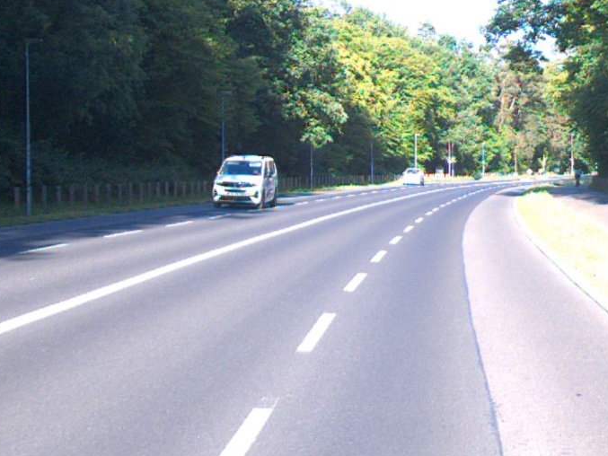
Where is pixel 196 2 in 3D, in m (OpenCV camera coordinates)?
(-5.06, -10.17, 69.12)

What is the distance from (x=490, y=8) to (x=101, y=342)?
172 ft

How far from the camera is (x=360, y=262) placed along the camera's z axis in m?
22.7

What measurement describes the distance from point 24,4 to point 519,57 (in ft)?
112

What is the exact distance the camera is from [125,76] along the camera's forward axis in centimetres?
6142

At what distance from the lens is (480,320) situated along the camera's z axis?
14.4 metres

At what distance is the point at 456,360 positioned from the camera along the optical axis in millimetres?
11503

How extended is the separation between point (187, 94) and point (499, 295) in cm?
5590

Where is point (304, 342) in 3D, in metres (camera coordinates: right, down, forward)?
(0.00, 0.92, 12.38)

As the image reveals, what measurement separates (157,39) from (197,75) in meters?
4.41

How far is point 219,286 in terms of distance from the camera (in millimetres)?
17997

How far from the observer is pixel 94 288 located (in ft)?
57.8

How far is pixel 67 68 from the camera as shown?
5125cm

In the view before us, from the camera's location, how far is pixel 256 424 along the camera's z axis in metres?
8.72

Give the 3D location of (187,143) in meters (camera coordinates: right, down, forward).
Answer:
(-6.23, -4.37, 78.82)

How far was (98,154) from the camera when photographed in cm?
6834
